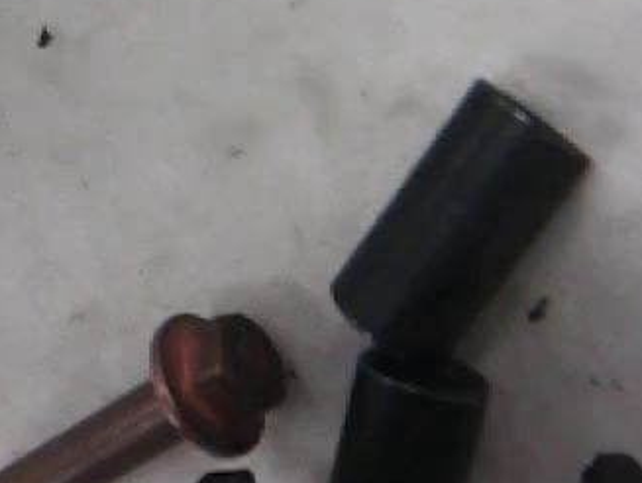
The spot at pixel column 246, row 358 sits 13 cm from the camera.
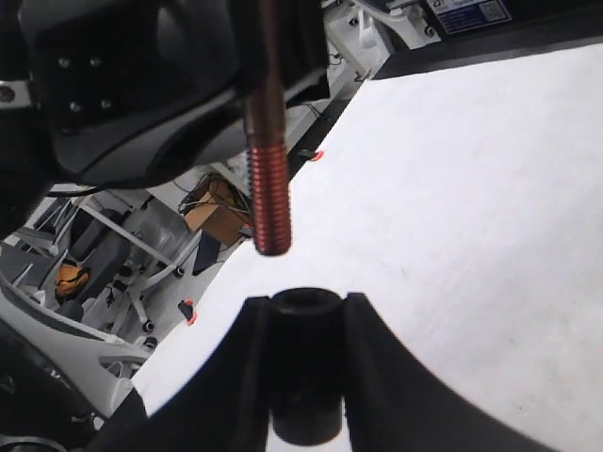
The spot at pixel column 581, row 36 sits 47 cm from the camera.
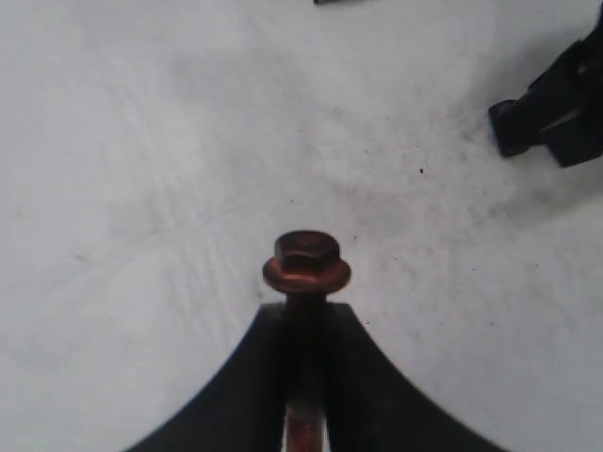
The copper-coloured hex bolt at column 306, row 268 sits 10 cm from the camera.
